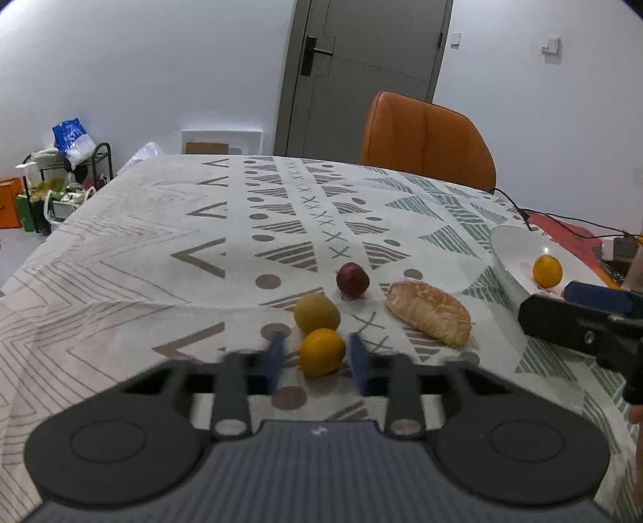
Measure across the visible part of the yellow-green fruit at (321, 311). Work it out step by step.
Real span ≈ 2.6 cm
Edge pixels: (294, 316), (337, 309)
Apparent span = √((337 - 294)² + (316 - 309)²) = 44 px
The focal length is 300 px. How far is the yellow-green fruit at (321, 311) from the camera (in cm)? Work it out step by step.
Distance = focal length × real span / apparent span = 300 × 2.6 / 44 = 17.7 cm
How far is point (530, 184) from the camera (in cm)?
91.2
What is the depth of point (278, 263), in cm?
22.6
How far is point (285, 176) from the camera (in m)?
0.39
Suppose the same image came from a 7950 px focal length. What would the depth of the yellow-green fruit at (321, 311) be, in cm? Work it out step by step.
Distance = focal length × real span / apparent span = 7950 × 2.6 / 44 = 469.8 cm
